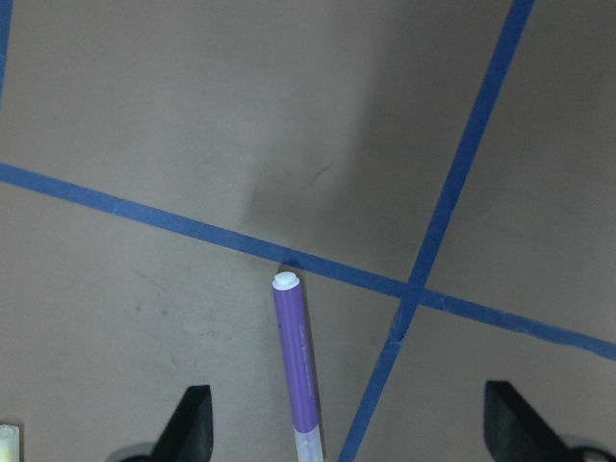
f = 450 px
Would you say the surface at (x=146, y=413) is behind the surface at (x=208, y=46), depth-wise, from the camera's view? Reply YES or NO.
YES
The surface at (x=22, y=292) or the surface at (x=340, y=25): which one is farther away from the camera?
the surface at (x=22, y=292)
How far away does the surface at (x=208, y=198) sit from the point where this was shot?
about 241mm
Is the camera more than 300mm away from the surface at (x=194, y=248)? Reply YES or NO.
NO
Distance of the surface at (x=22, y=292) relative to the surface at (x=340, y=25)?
about 228mm
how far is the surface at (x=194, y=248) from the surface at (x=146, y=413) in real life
about 114mm
